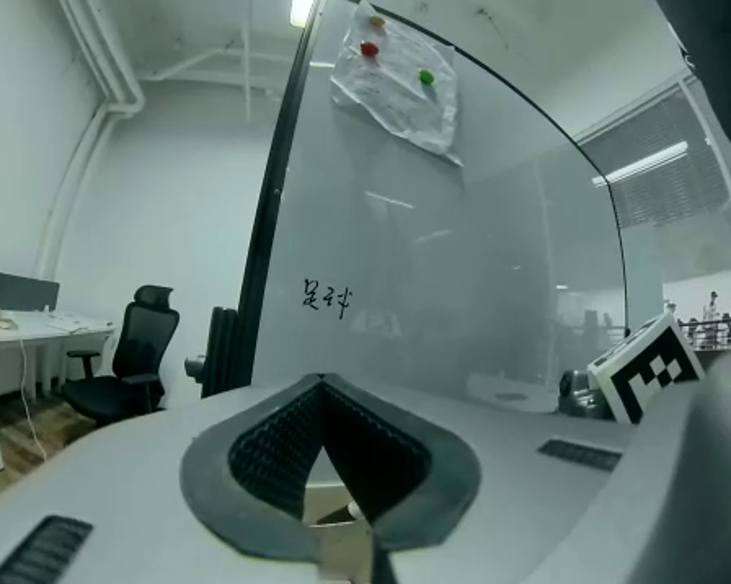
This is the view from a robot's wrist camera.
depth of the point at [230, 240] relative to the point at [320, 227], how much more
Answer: Looks like 1.58 m.
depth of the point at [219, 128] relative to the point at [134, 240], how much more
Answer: Looks like 0.32 m.
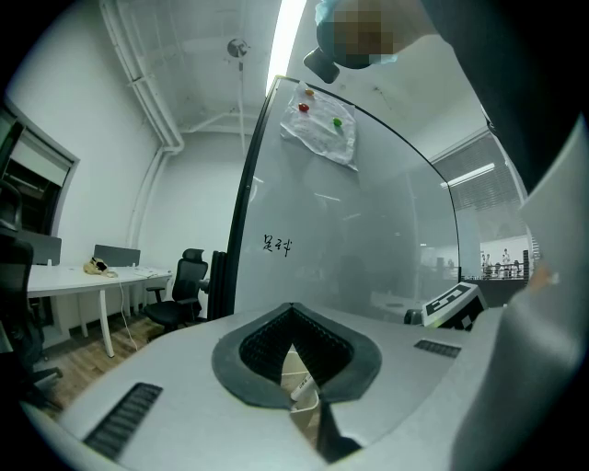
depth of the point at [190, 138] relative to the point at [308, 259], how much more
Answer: Looks like 1.65 m.
